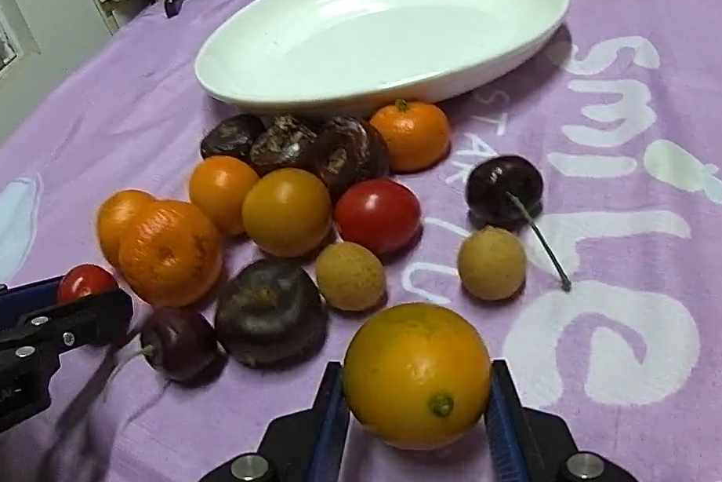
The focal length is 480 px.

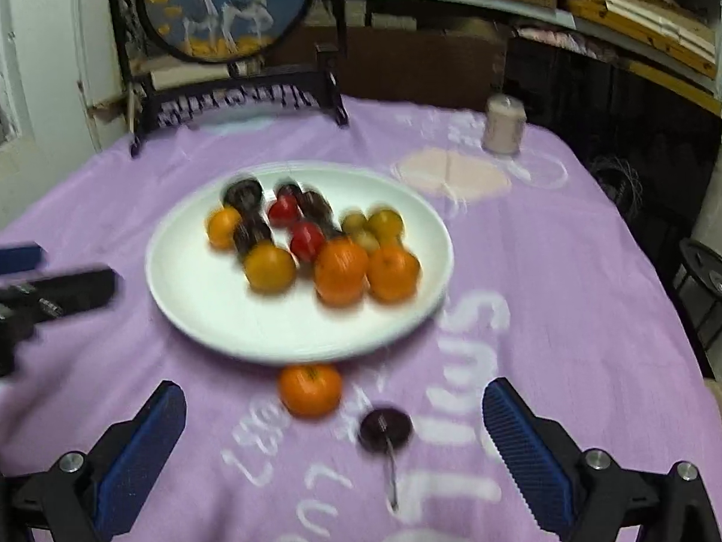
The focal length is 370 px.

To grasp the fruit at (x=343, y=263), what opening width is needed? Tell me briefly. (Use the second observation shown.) Approximately 4.0 cm.
